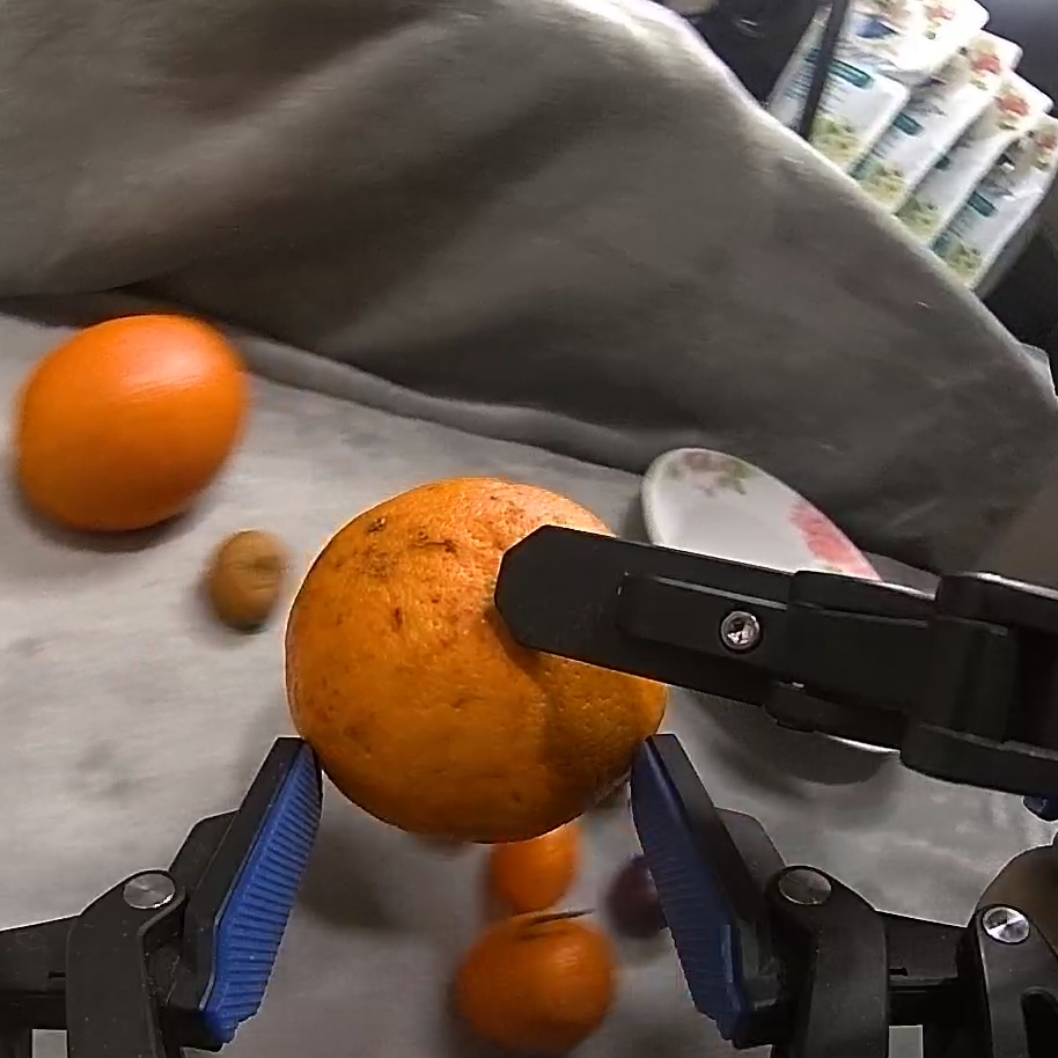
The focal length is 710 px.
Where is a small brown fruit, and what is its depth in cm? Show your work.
Pixel: (249, 567)
Endpoints: (234, 628), (257, 530)
Size in pixels = √((257 − 234)² + (628 − 530)²) = 101 px
Real size ≈ 2.9 cm
Distance = focal length × real size / size in pixels = 710 × 2.9 / 101 = 20.4 cm
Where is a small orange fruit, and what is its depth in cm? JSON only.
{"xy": [127, 416], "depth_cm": 17.3}
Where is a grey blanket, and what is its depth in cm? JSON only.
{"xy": [269, 87], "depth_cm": 19.9}
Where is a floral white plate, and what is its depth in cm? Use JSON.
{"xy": [706, 500], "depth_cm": 34.5}
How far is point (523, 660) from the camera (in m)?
0.110
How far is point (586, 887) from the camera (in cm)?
19.1
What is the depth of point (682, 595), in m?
0.088
